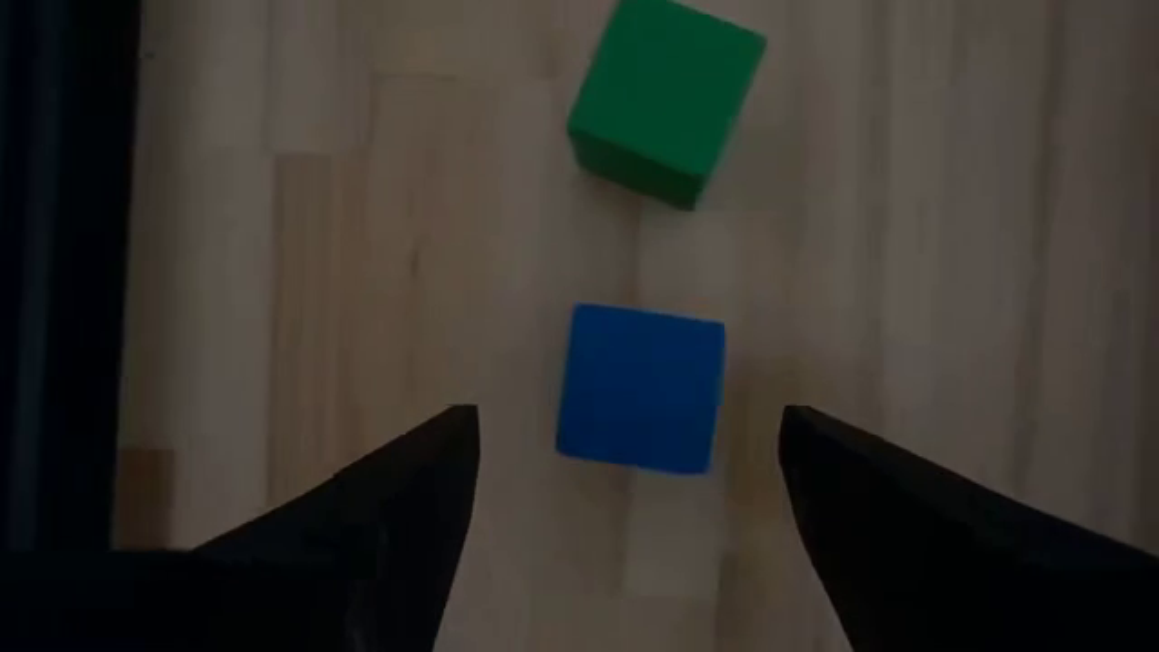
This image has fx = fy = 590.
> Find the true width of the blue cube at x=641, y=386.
2.9cm
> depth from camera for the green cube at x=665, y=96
11.0cm
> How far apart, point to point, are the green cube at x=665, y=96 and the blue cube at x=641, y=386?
5.5cm
